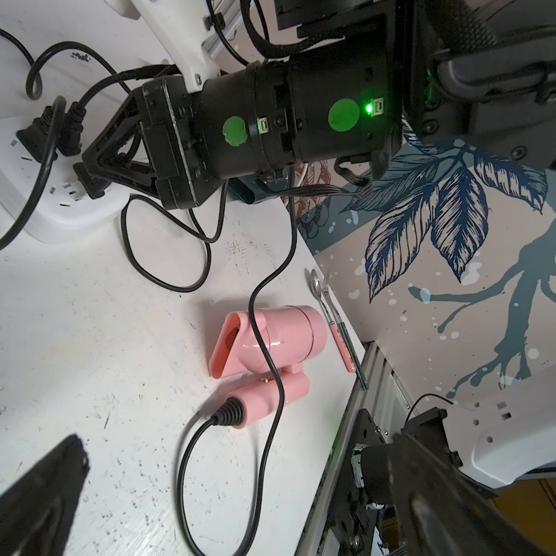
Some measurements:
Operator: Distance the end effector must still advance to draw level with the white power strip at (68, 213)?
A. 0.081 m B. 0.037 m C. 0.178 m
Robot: C. 0.178 m
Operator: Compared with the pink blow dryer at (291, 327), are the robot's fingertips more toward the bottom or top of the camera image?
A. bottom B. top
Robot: A. bottom
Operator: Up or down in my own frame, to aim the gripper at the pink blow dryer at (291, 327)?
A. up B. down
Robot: B. down
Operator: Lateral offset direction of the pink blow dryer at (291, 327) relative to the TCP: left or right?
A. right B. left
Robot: A. right
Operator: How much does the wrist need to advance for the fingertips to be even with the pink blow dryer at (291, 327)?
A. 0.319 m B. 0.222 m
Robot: B. 0.222 m
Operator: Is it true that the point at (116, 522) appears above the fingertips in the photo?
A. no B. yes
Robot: A. no
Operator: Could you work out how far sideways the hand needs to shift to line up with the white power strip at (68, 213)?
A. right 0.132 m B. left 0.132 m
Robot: B. left 0.132 m
